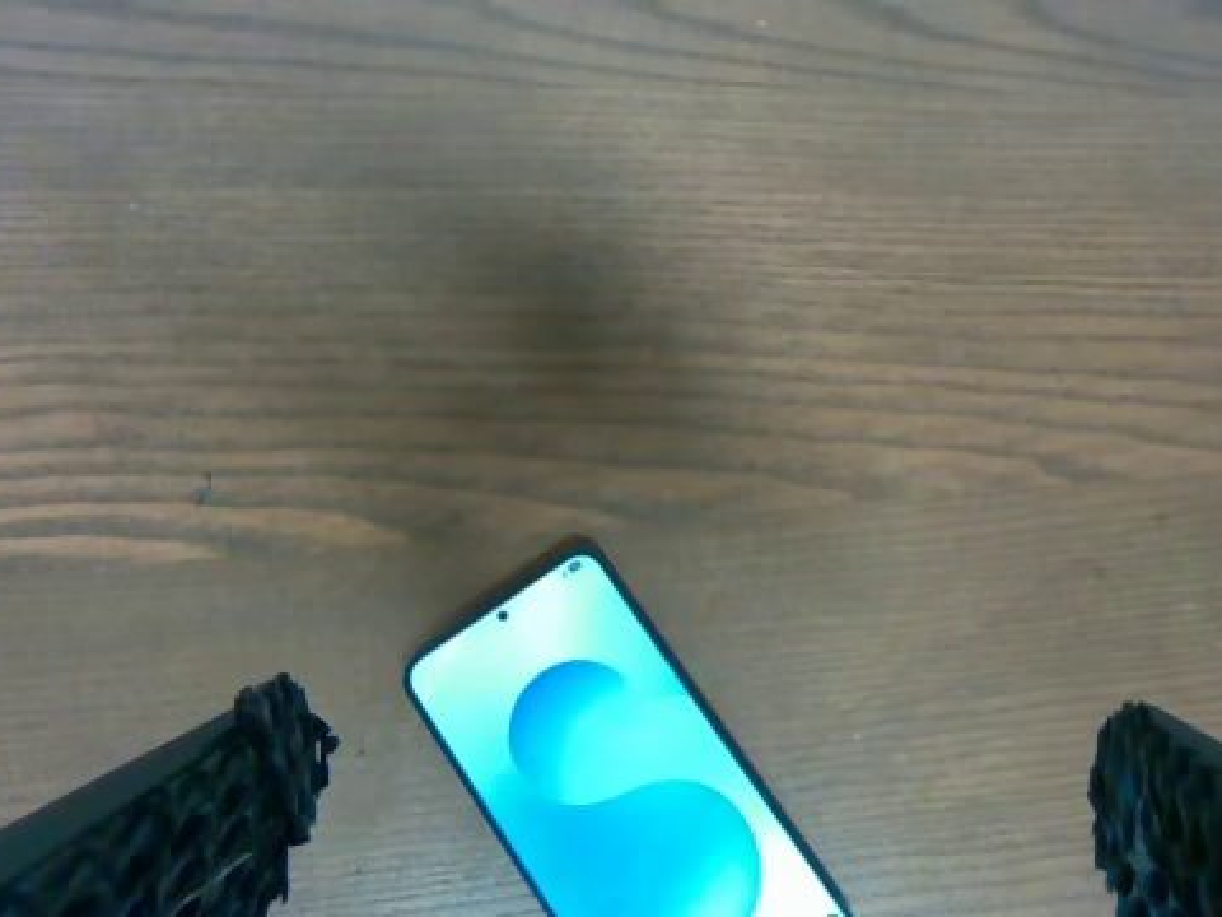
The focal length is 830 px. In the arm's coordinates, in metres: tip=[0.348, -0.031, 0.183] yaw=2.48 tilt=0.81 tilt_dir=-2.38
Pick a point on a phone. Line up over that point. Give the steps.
Phone: at (630, 806)
Going straight down, the gripper lands at: (613, 753)
Gap right in the image ≈ 0.006 m
Gap up in the image ≈ -0.016 m
Image right, in the arm's axes = (cos(yaw), sin(yaw)) = (cos(2.48), sin(2.48)) = (-0.789, 0.614)
Image up, in the arm's axes = (-sin(yaw), cos(yaw)) = (-0.614, -0.789)
Move = gap right * image right + gap up * image up = 0.006 * (-0.789, 0.614) + (-0.016) * (-0.614, -0.789) = (0.005, 0.016) m
Goal = tip + move = (0.348, -0.031) + (0.005, 0.016) = (0.353, -0.015) m
Distance to move = sqrt(0.005^2 + 0.016^2) = 0.017 m
Lined up before moving (within 0.02 m)? 0.017 < 0.02, so yes
